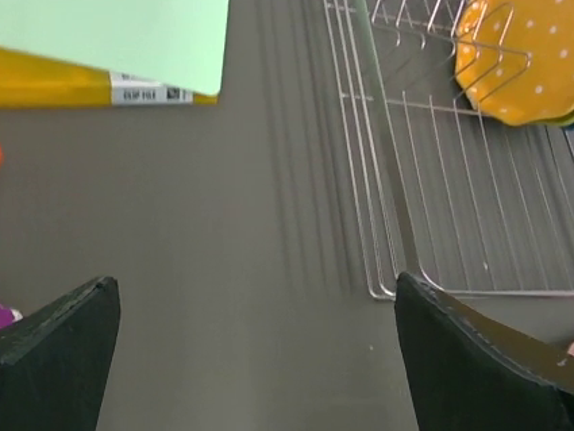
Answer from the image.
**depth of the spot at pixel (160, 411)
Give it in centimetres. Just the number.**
36.8

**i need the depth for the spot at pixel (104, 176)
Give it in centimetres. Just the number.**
41.6

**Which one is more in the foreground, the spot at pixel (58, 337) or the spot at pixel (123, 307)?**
spot at pixel (58, 337)

